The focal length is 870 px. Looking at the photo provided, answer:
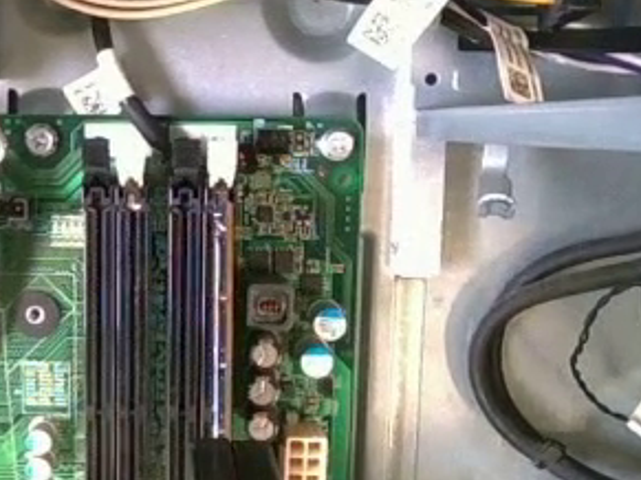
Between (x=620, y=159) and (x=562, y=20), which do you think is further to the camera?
(x=620, y=159)

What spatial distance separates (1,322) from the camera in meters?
0.208

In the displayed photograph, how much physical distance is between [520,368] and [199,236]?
98mm

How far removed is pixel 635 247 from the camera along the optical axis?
0.759 feet

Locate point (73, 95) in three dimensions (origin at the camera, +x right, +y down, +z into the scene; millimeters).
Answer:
(-61, -36, 210)

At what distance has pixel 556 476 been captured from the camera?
0.240 m

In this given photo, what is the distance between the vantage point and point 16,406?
21.2cm

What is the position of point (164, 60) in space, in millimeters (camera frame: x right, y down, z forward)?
(-39, -45, 214)

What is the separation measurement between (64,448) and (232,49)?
11.0 cm

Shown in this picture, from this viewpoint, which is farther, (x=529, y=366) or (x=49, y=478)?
(x=529, y=366)

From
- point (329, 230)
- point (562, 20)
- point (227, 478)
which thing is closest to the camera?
point (227, 478)

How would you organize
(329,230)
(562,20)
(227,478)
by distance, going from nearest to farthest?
(227,478), (562,20), (329,230)

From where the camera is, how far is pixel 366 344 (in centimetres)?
23.3

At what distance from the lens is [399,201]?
0.226 metres

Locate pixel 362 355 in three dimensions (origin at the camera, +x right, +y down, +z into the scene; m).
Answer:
(0.010, 0.030, 0.233)

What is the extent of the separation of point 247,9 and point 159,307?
77 millimetres

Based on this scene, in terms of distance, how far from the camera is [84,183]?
0.191m

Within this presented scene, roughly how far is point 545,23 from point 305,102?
0.059m

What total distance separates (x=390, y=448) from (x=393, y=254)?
5.4cm

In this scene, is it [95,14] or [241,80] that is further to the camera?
[241,80]

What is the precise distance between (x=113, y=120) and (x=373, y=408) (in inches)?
4.02

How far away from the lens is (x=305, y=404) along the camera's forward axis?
22.2 cm

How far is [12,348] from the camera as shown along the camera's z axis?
20.9 centimetres
